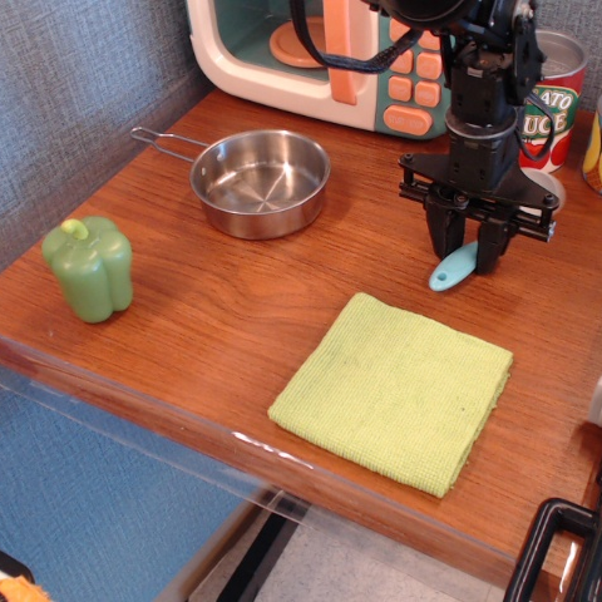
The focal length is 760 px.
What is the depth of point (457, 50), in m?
0.374
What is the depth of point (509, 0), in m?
0.356
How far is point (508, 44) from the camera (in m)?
0.372
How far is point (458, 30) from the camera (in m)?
0.317
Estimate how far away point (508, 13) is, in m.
0.360
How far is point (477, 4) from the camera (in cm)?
31.3
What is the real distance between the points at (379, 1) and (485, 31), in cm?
5.4
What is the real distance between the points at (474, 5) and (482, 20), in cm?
3.5
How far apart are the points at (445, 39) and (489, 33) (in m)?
0.042
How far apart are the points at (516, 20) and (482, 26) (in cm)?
2.4
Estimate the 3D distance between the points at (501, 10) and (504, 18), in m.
0.007
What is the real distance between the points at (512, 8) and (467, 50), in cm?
2.8
